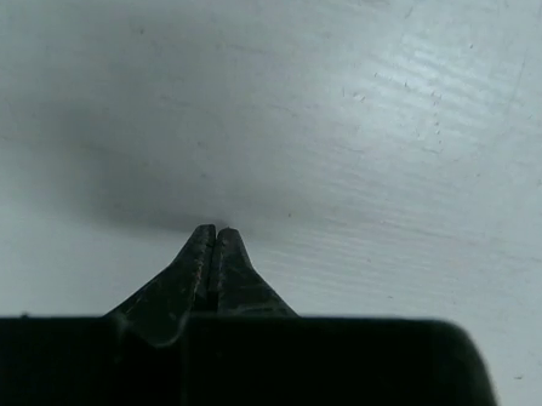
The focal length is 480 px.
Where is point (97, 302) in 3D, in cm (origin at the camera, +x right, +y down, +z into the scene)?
(-6.5, 3.7, 17.5)

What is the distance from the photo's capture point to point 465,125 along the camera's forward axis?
0.133 meters

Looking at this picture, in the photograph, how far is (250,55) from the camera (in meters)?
0.120

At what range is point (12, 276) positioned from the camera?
168mm

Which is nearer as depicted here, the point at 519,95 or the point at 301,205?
the point at 519,95

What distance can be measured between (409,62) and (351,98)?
0.055 ft

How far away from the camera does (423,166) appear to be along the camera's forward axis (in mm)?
140

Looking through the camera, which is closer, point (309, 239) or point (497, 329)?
point (309, 239)

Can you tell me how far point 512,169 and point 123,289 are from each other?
0.133 metres

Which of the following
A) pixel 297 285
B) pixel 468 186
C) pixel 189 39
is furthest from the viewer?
pixel 297 285

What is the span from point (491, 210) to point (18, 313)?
0.566 ft

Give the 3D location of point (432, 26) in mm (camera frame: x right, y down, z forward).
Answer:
(39, -43, 117)

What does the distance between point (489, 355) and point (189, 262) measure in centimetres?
13.9

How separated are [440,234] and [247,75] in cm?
8.0

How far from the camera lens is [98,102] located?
0.417 feet

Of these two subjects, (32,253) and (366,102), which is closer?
(366,102)

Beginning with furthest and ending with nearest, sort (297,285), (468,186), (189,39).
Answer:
(297,285), (468,186), (189,39)

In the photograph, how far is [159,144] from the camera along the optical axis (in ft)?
0.444

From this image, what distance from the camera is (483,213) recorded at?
0.151 metres

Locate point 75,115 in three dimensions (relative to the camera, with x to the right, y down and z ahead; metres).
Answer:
(-0.055, -0.025, 0.130)

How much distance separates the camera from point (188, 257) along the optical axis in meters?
0.113

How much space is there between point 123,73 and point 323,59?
5.3 cm

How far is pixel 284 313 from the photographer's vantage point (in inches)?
3.21
